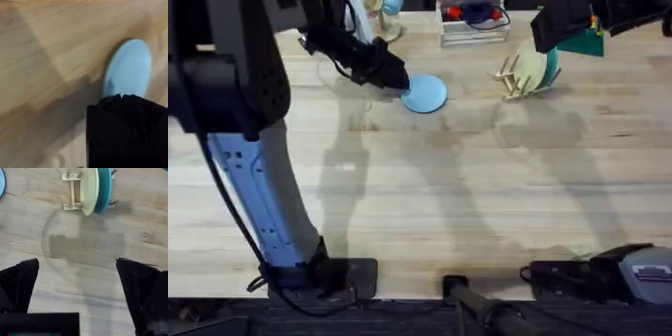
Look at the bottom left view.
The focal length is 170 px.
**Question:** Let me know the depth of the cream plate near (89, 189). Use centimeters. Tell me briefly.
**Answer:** In camera coordinates, the cream plate near (89, 189) has a depth of 35.2 centimeters.

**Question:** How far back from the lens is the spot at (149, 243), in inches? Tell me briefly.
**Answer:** The depth of the spot at (149, 243) is 18.6 inches.

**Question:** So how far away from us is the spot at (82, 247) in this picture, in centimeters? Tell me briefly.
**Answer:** Relative to the camera, the spot at (82, 247) sits at a depth of 44.9 centimeters.

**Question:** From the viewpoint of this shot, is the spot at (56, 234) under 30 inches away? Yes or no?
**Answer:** yes

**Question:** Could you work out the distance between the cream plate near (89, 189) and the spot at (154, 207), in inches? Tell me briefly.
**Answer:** The distance separating the cream plate near (89, 189) and the spot at (154, 207) is roughly 8.0 inches.

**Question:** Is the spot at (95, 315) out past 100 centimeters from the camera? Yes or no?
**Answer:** no

